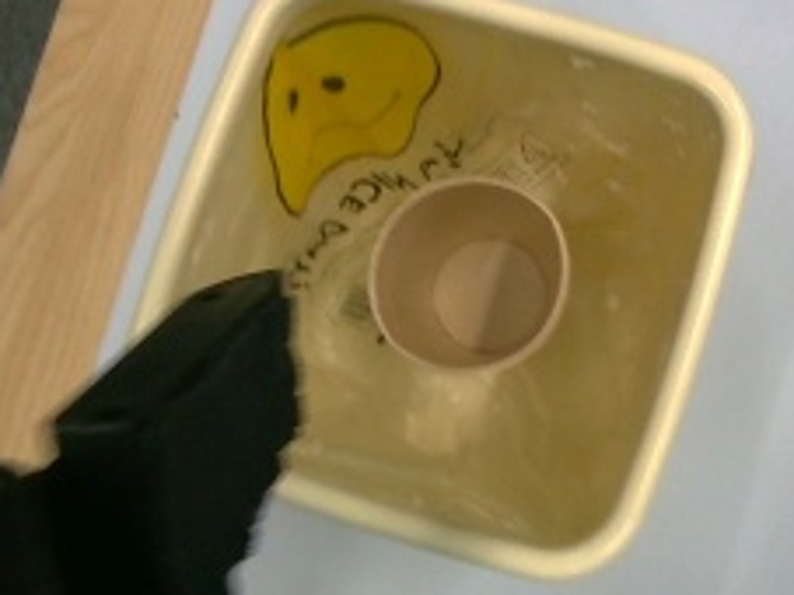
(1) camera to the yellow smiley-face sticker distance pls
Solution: 0.263 metres
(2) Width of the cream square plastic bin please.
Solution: 0.159 metres
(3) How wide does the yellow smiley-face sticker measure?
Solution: 0.064 metres
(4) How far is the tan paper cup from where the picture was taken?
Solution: 0.359 metres
